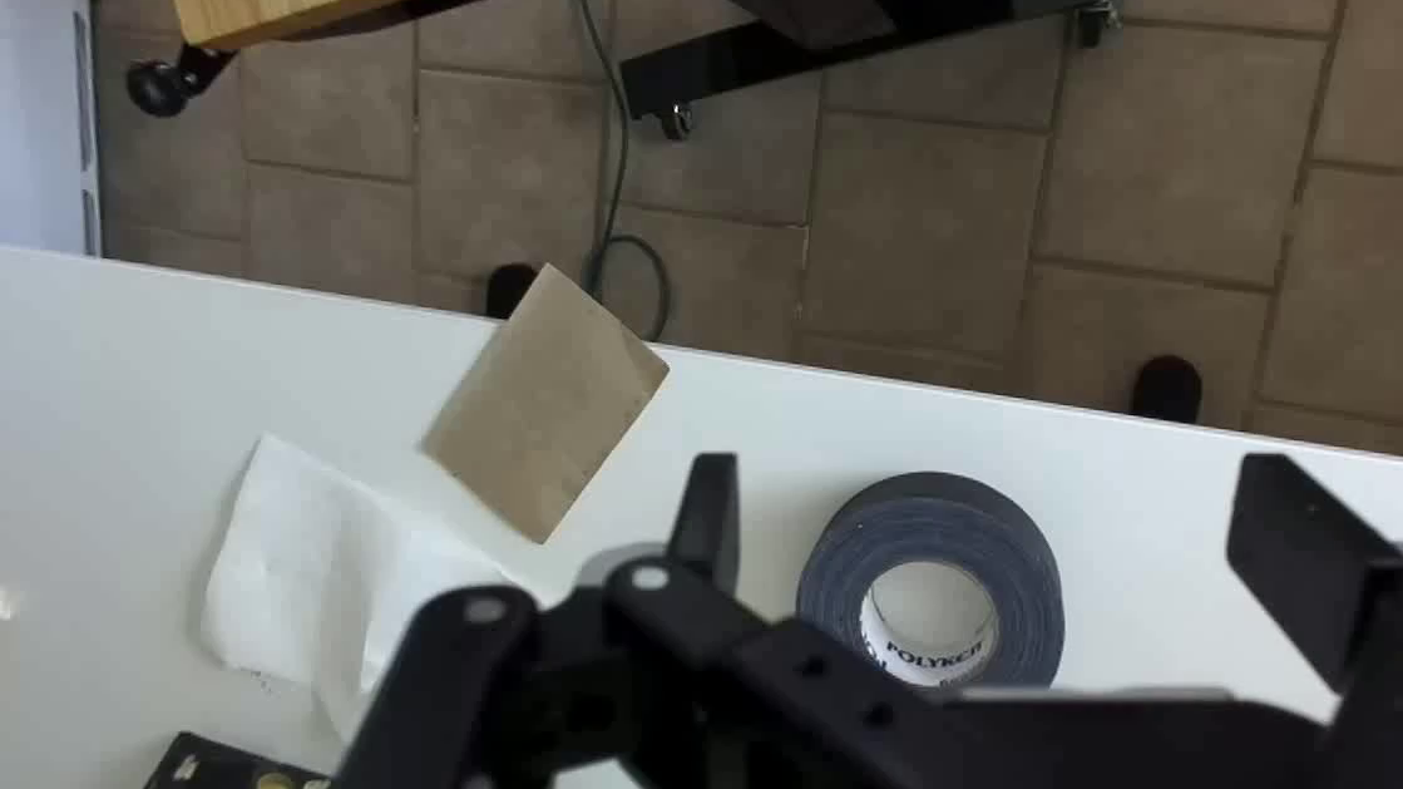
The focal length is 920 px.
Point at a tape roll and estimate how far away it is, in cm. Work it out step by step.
Location: (1022, 595)
Opposite edges: (799, 580), (1060, 580)
Span in the image = 1060 − 799 = 261 px
Actual span ≈ 14.8 cm
Depth = focal length × actual span / span in the image = 920 × 14.8 / 261 = 52.2 cm
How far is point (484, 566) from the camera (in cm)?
63.2
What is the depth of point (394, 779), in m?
0.082
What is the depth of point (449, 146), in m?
1.435
